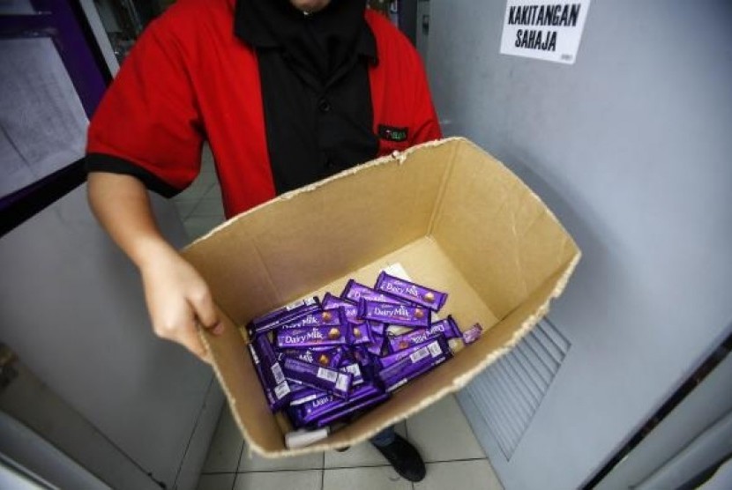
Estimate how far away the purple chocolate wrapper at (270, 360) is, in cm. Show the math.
Edges: (257, 335), (276, 386)
Actual size ≈ 11.2 cm
Size in pixels = sqrt((276 - 257)^2 + (386 - 335)^2) = 54 px
Focal length ≈ 320 px
Distance = focal length * actual size / size in pixels = 320 * 11.2 / 54 = 66.4 cm
